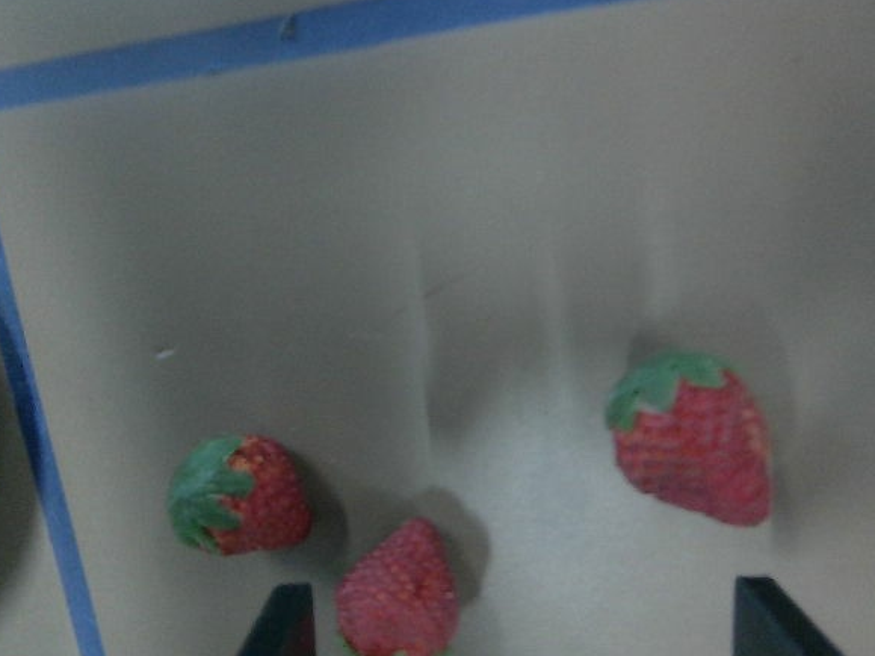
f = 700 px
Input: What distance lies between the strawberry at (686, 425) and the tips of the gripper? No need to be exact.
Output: Approx. 6 cm.
